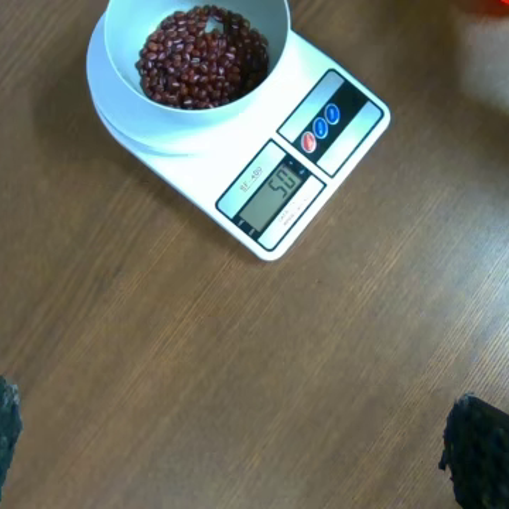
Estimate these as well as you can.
**what's the side-to-side gap from the fingers to the display at (275, 192)**
0.026 m to the right

**How far ahead of the fingertips is the scale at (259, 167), measured along the gripper's pointing direction?**
0.266 m

**The scale - right of the hand or not? Return a boolean.**
true

**distance from camera to the display at (275, 192)?**
0.343 m

